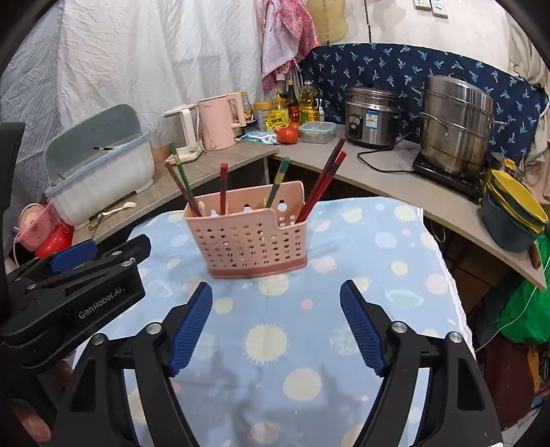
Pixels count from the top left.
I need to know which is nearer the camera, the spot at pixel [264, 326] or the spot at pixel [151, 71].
The spot at pixel [264, 326]
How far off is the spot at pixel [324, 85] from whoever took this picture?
106.5 cm
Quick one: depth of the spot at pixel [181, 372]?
24.9 cm
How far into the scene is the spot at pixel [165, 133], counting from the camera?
79.3 cm
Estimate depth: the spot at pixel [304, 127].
87.0 cm
